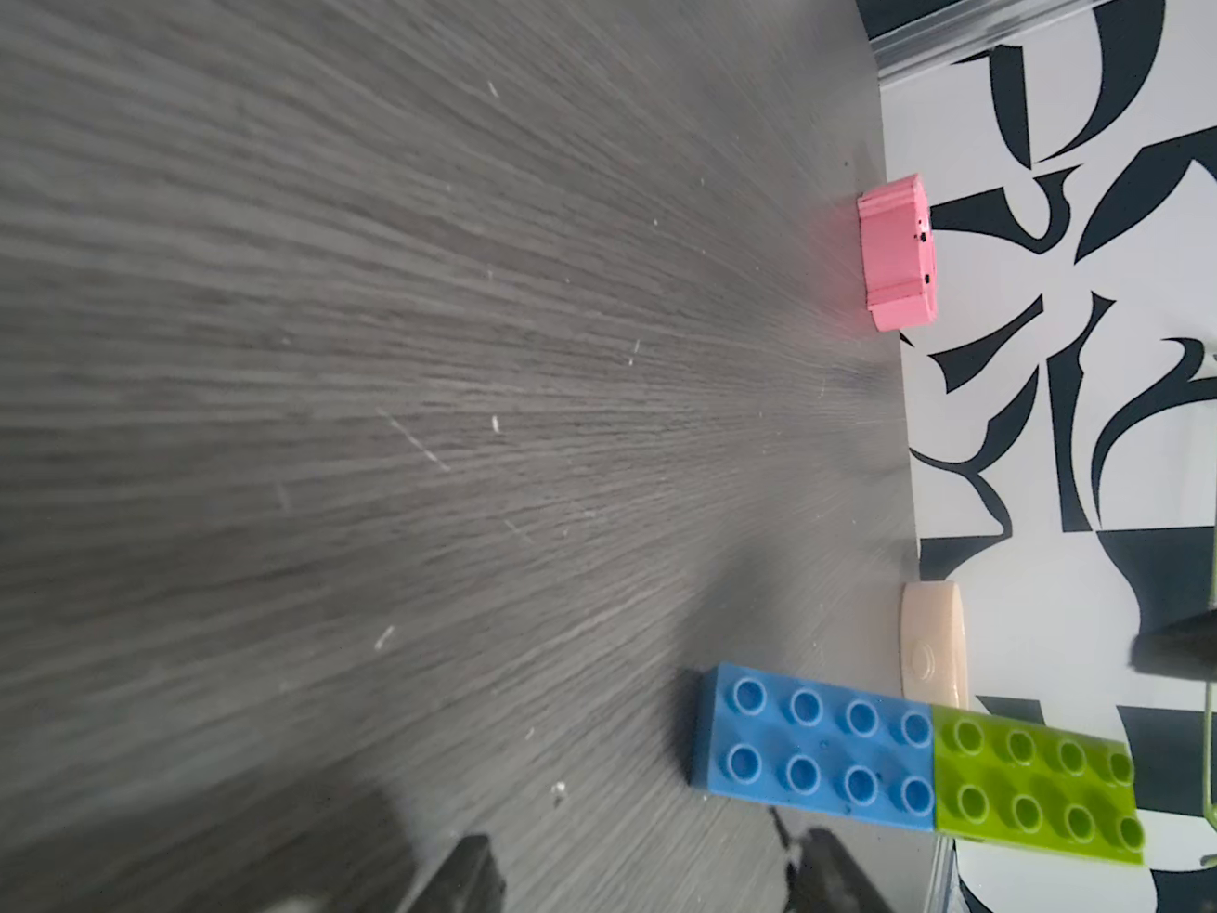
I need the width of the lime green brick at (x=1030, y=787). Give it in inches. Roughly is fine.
1
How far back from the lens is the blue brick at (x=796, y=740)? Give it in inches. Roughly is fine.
6
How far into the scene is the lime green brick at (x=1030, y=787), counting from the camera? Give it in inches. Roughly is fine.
6
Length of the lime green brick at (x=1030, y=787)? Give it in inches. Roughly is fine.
2
